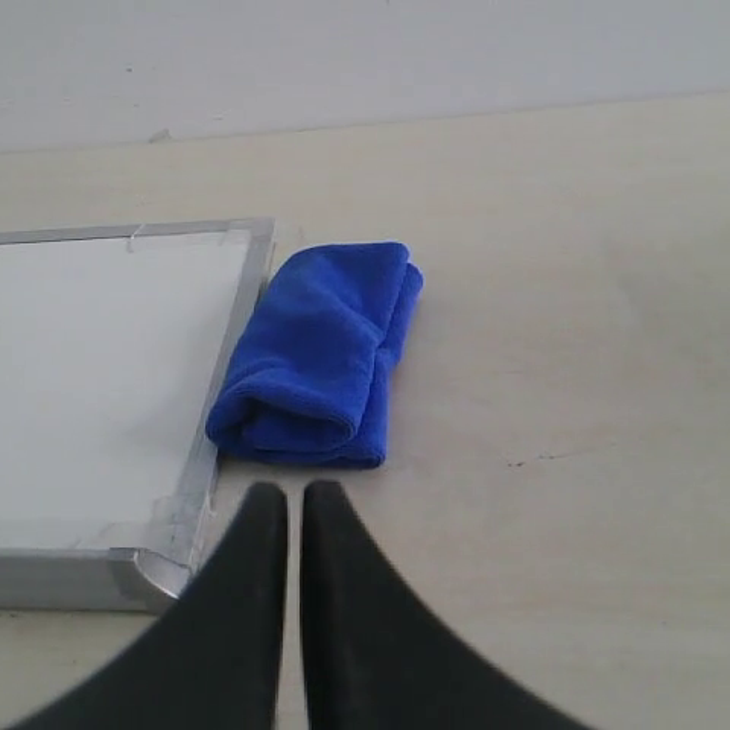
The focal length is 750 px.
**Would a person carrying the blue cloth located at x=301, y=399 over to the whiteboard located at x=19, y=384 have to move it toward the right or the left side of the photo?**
left

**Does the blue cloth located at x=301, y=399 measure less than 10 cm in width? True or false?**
true

